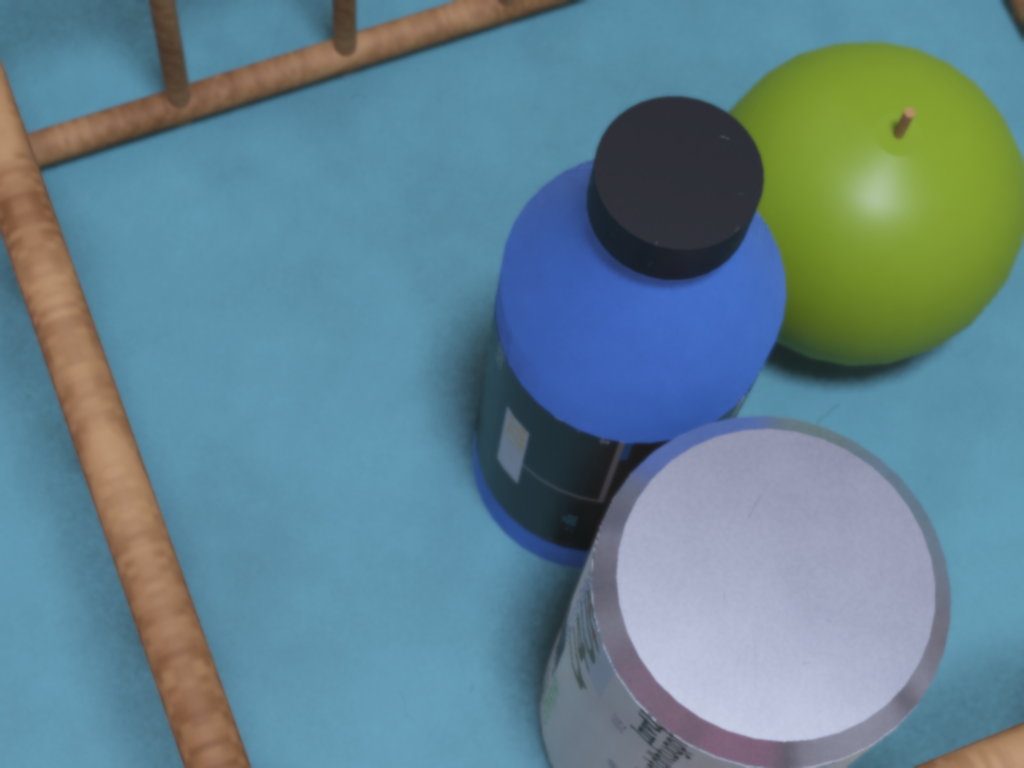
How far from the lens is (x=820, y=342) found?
47.0 cm

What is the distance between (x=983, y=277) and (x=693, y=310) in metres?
0.121

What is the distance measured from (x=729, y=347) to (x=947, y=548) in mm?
141

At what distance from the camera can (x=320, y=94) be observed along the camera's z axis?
0.526 metres

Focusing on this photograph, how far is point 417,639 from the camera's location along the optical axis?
476 mm

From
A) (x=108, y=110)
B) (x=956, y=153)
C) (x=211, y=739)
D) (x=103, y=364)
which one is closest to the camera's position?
(x=211, y=739)

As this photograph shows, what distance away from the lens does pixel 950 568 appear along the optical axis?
0.492m

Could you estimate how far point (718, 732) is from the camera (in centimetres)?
35.1

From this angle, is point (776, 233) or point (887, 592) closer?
point (887, 592)

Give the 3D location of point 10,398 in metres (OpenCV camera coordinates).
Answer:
(-0.123, 0.004, 0.491)

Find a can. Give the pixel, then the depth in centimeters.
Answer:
(749,607), 35.8 centimeters

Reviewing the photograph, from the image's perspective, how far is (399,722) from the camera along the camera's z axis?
469 millimetres

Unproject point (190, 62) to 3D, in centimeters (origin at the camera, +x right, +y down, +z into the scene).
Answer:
(-8.5, -8.5, 52.7)

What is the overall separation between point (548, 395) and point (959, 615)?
15.0 cm

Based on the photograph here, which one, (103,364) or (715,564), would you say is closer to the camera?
(103,364)

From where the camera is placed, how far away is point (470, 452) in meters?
0.494

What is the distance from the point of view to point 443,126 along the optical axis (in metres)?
0.525

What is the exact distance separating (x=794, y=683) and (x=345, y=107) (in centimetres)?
23.2
